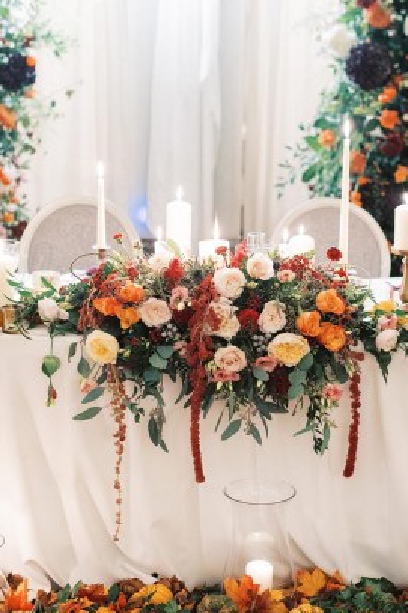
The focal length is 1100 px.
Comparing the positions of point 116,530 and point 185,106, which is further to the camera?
point 185,106

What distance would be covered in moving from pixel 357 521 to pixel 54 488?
0.77 metres

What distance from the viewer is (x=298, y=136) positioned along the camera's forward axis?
208 inches

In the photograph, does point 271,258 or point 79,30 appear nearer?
point 271,258

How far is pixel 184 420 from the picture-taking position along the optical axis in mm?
2690

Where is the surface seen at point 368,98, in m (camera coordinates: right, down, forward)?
(0.73, -0.92, 4.87)

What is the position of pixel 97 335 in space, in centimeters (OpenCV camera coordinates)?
(-24, 7, 250)

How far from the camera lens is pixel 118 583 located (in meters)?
2.74

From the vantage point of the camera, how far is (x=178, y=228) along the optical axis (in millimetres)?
2991

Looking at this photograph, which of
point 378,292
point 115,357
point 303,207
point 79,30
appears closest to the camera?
point 115,357

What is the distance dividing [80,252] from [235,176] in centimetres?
165

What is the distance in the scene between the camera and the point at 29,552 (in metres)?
2.75

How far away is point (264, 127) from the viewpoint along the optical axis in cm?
525

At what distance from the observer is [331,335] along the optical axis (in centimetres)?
252

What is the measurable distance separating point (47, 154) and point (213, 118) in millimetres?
799

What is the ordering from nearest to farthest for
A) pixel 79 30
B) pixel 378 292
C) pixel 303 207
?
pixel 378 292 < pixel 303 207 < pixel 79 30

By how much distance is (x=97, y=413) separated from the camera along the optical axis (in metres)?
2.59

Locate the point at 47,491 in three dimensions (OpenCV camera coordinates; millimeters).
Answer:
(-391, 463, 2739)

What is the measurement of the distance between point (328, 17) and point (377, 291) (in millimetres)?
2254

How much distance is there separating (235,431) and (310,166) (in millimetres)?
2719

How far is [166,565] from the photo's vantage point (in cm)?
278

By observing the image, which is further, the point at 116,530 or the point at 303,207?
the point at 303,207

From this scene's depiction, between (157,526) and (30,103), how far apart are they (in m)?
2.76
